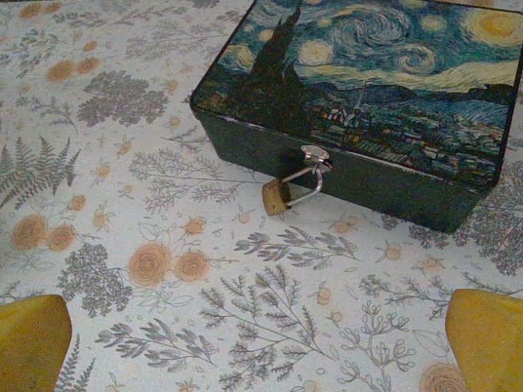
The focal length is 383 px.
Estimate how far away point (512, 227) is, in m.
0.311
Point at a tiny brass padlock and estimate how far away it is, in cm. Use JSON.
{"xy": [275, 197], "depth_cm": 33.9}
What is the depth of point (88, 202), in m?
0.404
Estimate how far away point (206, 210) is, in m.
0.373
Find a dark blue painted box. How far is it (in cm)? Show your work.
Position in the image: (378, 60)
Edges: (212, 65), (509, 127)
Apparent size = √((509 - 212)² + (127 - 65)²) = 303 px
Real size ≈ 24.1 cm
Distance = focal length · real size / apparent size = 383 · 24.1 / 303 = 30.5 cm
